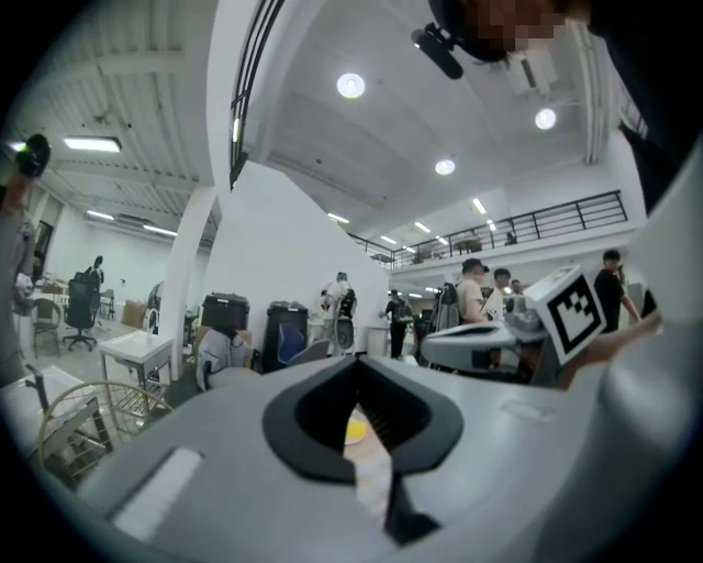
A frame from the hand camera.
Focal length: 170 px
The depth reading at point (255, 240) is 2.54 m.
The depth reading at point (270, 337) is 1.94 m.
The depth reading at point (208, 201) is 1.51 m.
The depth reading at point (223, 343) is 1.18 m.
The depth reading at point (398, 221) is 7.41 m.
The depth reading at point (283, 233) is 2.84 m.
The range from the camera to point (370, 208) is 7.04 m.
